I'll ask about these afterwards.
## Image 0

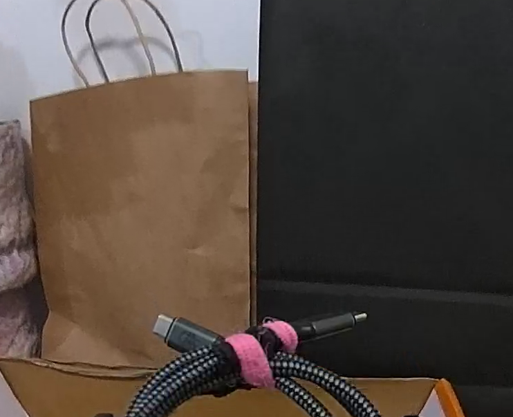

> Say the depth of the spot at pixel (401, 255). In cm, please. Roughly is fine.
Seen from the camera, the spot at pixel (401, 255) lies at a depth of 31 cm.
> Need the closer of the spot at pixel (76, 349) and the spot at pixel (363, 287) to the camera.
Between the spot at pixel (363, 287) and the spot at pixel (76, 349), the nearer to the camera turns out to be the spot at pixel (363, 287).
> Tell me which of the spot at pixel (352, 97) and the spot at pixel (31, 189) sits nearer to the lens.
Of the spot at pixel (352, 97) and the spot at pixel (31, 189), the camera is closer to the spot at pixel (352, 97).
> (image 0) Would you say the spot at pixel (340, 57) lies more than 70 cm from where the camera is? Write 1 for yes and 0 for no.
0
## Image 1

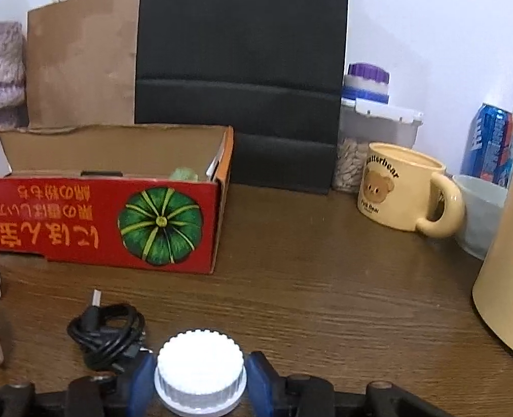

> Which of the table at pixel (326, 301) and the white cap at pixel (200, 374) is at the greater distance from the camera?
Of the table at pixel (326, 301) and the white cap at pixel (200, 374), the camera is farther from the table.
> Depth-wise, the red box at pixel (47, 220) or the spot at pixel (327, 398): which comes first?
Between the red box at pixel (47, 220) and the spot at pixel (327, 398), the one that comes first in depth is the spot at pixel (327, 398).
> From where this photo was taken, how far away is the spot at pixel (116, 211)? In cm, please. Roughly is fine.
The spot at pixel (116, 211) lies at roughly 24 cm from the camera.
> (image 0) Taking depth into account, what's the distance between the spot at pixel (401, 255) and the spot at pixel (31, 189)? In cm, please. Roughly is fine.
The segment joining the spot at pixel (401, 255) and the spot at pixel (31, 189) has a length of 33 cm.
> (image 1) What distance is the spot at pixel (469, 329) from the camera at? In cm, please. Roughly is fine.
The depth at the spot at pixel (469, 329) is 24 cm.
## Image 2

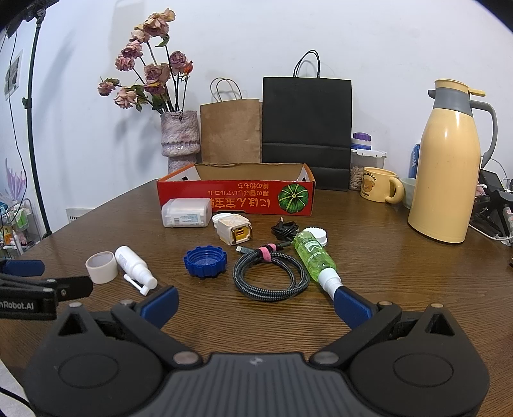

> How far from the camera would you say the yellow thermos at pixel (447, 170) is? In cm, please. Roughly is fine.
The distance from the camera to the yellow thermos at pixel (447, 170) is 31 cm.
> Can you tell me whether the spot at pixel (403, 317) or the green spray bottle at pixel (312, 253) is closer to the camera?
Depth-wise, of the spot at pixel (403, 317) and the green spray bottle at pixel (312, 253), the nearer is the spot at pixel (403, 317).
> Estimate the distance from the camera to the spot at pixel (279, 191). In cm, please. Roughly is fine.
Along the camera's viewing axis, the spot at pixel (279, 191) is 45 cm out.
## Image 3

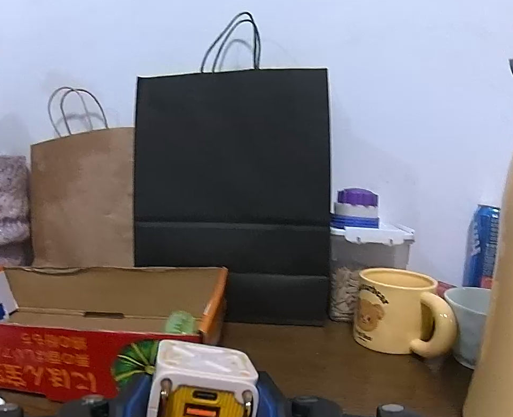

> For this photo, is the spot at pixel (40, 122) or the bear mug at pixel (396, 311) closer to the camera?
Looking at the spot at pixel (40, 122) and the bear mug at pixel (396, 311), the camera sits closer to the bear mug at pixel (396, 311).
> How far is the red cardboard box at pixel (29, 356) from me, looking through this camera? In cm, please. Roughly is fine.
The range from the camera to the red cardboard box at pixel (29, 356) is 26 cm.
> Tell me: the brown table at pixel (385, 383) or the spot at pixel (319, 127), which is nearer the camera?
Between the brown table at pixel (385, 383) and the spot at pixel (319, 127), the one closer to the camera is the brown table at pixel (385, 383).
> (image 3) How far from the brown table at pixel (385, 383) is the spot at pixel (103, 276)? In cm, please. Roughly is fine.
Between the spot at pixel (103, 276) and the brown table at pixel (385, 383), the distance is 37 cm.
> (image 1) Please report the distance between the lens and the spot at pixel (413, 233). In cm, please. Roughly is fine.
The spot at pixel (413, 233) is at a depth of 39 cm.
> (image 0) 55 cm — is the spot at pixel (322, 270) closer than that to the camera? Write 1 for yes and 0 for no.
1
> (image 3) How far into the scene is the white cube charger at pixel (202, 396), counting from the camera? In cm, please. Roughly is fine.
The depth of the white cube charger at pixel (202, 396) is 12 cm.
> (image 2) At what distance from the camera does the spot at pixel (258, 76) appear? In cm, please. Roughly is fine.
The estimated depth of the spot at pixel (258, 76) from the camera is 66 cm.
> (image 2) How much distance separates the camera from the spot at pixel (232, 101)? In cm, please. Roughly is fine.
The camera is separated from the spot at pixel (232, 101) by 67 cm.
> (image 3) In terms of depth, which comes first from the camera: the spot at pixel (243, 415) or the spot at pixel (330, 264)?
Of the spot at pixel (243, 415) and the spot at pixel (330, 264), the shallower in depth is the spot at pixel (243, 415).
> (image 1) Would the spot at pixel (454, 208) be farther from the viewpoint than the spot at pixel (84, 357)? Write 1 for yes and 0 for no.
1
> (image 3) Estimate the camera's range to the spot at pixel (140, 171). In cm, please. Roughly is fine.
Relative to the camera, the spot at pixel (140, 171) sits at a depth of 50 cm.
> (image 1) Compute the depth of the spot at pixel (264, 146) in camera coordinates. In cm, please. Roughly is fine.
Relative to the camera, the spot at pixel (264, 146) sits at a depth of 46 cm.
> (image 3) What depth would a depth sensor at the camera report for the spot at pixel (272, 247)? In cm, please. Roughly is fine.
Seen from the camera, the spot at pixel (272, 247) lies at a depth of 49 cm.
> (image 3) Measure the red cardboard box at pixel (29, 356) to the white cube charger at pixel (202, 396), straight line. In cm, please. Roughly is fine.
Taking depth into account, the red cardboard box at pixel (29, 356) and the white cube charger at pixel (202, 396) are 22 cm apart.
